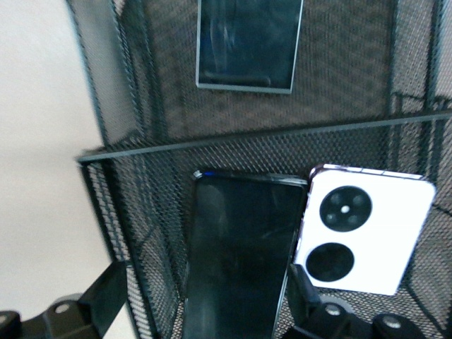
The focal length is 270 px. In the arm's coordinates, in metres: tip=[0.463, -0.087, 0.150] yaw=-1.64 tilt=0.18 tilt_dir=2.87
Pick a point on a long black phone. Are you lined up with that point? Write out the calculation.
Long black phone: pixel (244, 229)
Where the gripper would land: (213, 241)
Offset right in the image ≈ 0.021 m
Offset up in the image ≈ 0.010 m
Image right, in the arm's axes = (cos(yaw), sin(yaw)) = (cos(-1.64), sin(-1.64)) = (-0.069, -0.998)
Image up, in the arm's axes = (-sin(yaw), cos(yaw)) = (0.998, -0.069)
Move = offset right × image right + offset up × image up = 0.021 × (-0.069, -0.998) + 0.010 × (0.998, -0.069) = (0.009, -0.022) m
New position = tip + move = (0.463, -0.087) + (0.009, -0.022) = (0.472, -0.109) m
Distance to move = √(0.009² + (-0.022)²) = 0.024 m
Lined up (within 0.02 m)? 0.024 ≥ 0.02, so no
